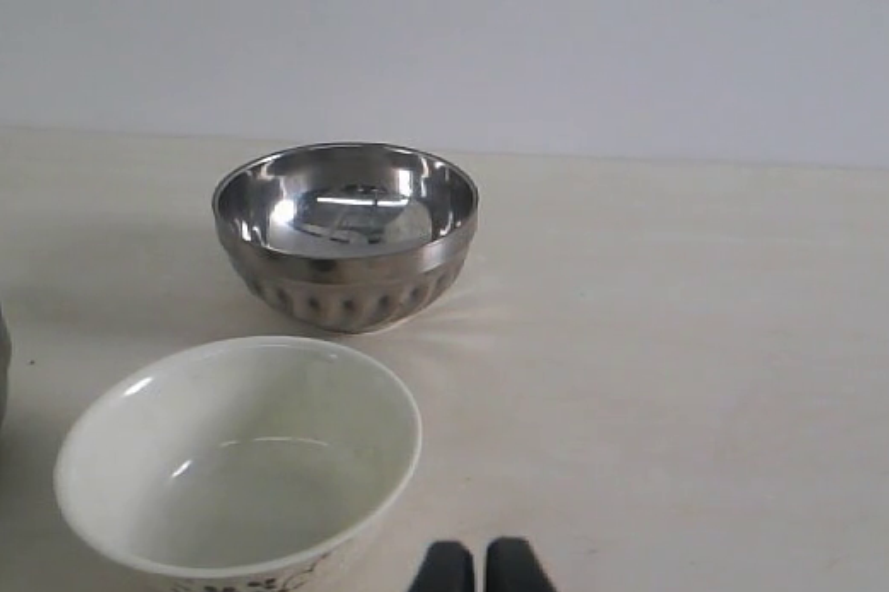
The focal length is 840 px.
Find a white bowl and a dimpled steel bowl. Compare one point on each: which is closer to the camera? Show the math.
White bowl: pixel (241, 463), depth ≈ 36.7 cm
Dimpled steel bowl: pixel (347, 231), depth ≈ 47.7 cm
Depths: 36.7 < 47.7
Closer: white bowl
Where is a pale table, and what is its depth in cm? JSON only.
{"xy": [761, 393], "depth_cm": 43.1}
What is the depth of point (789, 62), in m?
0.613
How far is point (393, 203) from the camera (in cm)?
48.8
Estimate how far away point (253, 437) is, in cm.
37.3
